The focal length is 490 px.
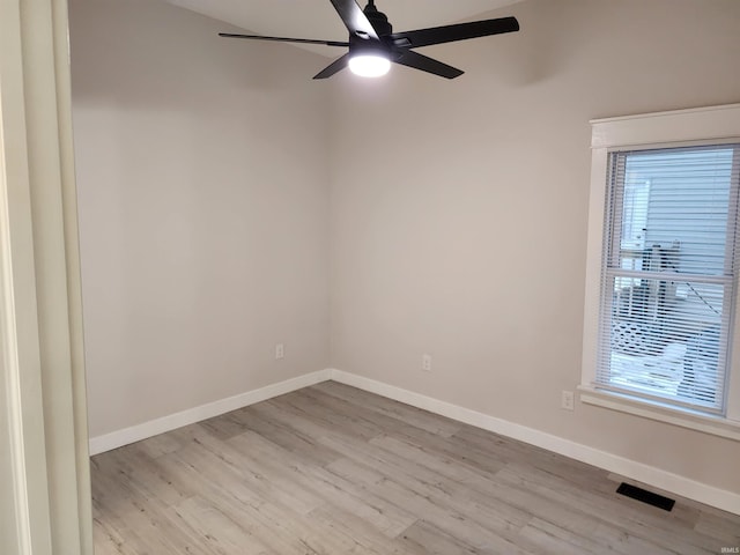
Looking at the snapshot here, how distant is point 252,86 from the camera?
3.81m

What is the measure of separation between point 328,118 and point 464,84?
4.57 ft

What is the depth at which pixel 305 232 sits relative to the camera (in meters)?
4.33

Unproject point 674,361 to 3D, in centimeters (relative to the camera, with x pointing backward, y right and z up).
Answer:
(-278, 175, -48)

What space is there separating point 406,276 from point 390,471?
1.57 m

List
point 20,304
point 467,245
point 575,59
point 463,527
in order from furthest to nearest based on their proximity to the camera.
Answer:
point 467,245 → point 575,59 → point 463,527 → point 20,304

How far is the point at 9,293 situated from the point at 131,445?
10.8ft

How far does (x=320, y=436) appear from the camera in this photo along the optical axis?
3.47 metres

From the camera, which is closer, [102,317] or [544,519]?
[544,519]

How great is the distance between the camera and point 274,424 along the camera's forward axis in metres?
3.65

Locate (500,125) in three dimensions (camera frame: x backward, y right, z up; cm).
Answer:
(-335, 90, 105)

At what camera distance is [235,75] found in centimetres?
370

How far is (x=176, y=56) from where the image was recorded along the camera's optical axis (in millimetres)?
3352

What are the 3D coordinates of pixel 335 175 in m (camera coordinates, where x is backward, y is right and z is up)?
(-4.43, -0.31, 0.93)

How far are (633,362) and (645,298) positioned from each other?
396mm

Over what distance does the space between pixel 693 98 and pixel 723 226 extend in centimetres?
70

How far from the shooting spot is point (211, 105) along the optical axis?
140 inches

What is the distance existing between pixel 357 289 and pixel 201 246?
1422mm

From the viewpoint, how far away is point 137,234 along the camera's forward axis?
3.25m

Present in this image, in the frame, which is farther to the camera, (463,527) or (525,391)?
(525,391)

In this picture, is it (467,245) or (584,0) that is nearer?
(584,0)

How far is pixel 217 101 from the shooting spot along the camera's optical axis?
3604mm

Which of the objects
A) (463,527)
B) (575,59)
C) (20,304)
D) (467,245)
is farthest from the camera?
(467,245)
